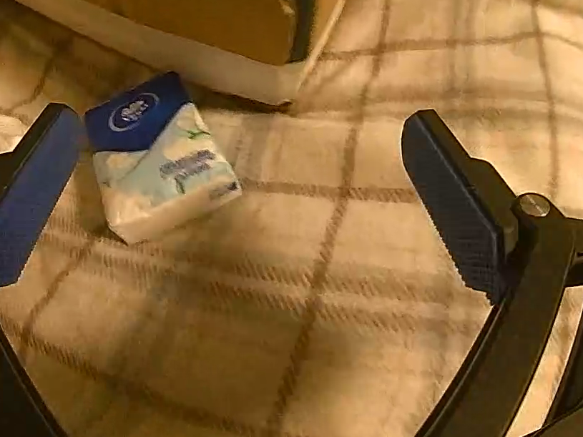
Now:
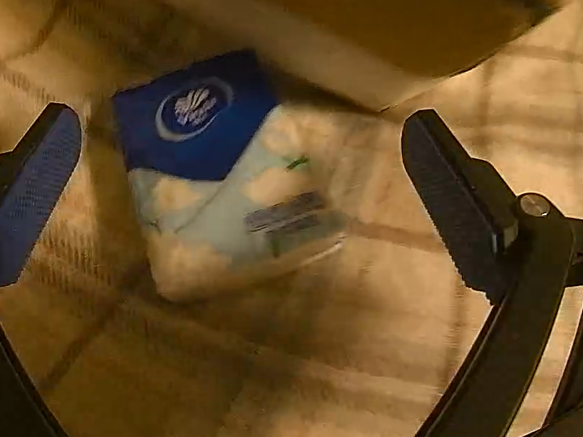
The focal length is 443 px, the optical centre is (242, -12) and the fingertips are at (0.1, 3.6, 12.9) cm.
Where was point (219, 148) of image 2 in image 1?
[147, 130]
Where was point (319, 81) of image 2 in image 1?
[230, 91]
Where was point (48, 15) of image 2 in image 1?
[40, 74]
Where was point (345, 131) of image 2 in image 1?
[250, 122]
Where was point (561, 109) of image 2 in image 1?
[435, 83]
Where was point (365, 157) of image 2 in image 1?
[262, 136]
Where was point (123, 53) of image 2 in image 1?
[96, 93]
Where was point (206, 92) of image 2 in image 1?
[142, 101]
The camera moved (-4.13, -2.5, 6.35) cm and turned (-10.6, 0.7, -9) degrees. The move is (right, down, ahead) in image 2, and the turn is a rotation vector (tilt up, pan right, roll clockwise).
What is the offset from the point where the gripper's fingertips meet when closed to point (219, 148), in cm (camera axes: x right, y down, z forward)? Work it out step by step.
Match in image 1: (147, 130)
Lens distortion: small
Without the rotation = (147, 130) rotated by (10.6, -0.7, 9) degrees = (131, 28)
Parallax in y = 28 - 148 = -120 px
Pixels from centre = 28 - (-12) = 40 px
Depth = (focal length × move down - pixels from centre × move ahead) / parallax = (443 × (-2.5) - 40 × 6.35) / (-120) = (-1107.5 - 254) / (-120) = -1361.5 / (-120) = 11.3 cm
Right of the camera ≈ -0.6 cm
Down from the camera ≈ 4.3 cm
Offset = (right, down, depth) - fingertips = (-0.6, 4.3, 11.3) - (0.1, 3.6, 12.9) = (-0.7, 0.7, -1.6) cm
Between the fingers? yes
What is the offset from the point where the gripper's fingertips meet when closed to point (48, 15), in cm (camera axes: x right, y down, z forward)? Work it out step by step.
Match in image 1: (40, 74)
Lens distortion: too large to triangulate
Depth ≈ 17.8 cm
Right of the camera ≈ -8.4 cm
Down from the camera ≈ 1.1 cm
Offset = (right, down, depth) - fingertips = (-8.4, 1.1, 17.8) - (0.1, 3.6, 12.9) = (-8.5, -2.5, 4.9) cm
Between the fingers? no
